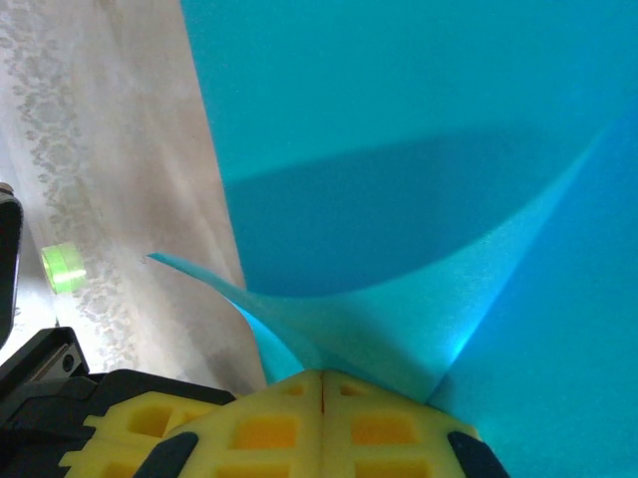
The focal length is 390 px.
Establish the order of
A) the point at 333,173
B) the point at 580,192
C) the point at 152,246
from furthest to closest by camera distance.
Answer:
1. the point at 152,246
2. the point at 333,173
3. the point at 580,192

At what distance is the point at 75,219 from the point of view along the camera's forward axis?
0.894 ft

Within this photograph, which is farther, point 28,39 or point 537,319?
point 28,39

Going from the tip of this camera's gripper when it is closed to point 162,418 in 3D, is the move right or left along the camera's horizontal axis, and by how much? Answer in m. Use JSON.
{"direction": "left", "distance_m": 0.044}

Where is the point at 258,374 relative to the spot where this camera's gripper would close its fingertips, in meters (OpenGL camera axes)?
(-0.020, -0.006, -0.029)

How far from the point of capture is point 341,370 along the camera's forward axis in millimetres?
90

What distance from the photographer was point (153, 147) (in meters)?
0.14

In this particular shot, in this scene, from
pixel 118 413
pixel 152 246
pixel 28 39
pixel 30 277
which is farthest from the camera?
pixel 30 277

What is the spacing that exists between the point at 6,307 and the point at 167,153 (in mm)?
62

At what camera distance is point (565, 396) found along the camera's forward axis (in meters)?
0.06

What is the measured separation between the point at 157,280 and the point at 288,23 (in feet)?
0.43

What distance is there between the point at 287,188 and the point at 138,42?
0.269 feet

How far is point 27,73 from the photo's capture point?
0.27 metres

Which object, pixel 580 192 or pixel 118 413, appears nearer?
pixel 580 192

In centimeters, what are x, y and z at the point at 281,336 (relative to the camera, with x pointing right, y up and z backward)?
(-1.0, -2.4, -10.3)

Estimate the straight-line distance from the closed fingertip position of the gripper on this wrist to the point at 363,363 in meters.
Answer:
0.02

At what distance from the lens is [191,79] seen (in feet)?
0.35

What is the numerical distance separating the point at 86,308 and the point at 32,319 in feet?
1.02

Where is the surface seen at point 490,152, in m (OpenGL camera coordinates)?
(0.023, 0.012, -0.052)

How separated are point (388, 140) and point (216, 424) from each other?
56 mm

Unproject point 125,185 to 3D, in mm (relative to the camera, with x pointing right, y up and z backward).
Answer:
(-85, 25, -171)

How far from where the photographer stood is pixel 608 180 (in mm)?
45

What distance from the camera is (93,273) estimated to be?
0.27 meters

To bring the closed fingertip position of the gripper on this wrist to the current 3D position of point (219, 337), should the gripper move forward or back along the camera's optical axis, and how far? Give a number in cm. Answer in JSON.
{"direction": "forward", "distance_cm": 4.4}

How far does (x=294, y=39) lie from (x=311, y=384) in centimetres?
6.9

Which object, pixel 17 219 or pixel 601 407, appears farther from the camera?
pixel 17 219

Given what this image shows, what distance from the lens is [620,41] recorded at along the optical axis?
40 mm
